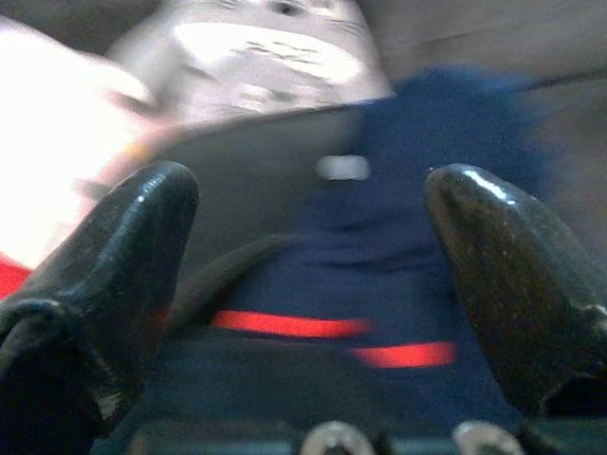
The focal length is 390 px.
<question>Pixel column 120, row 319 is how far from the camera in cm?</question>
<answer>~6.2 centimetres</answer>
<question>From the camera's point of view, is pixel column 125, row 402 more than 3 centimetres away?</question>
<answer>yes</answer>
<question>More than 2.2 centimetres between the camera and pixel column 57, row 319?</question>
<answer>yes</answer>
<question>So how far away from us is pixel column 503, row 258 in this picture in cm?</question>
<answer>~7.0 centimetres</answer>
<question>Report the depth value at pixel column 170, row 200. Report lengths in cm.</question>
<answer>~8.1 centimetres</answer>
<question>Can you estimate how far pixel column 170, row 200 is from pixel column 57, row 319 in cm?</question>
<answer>~3.4 centimetres</answer>
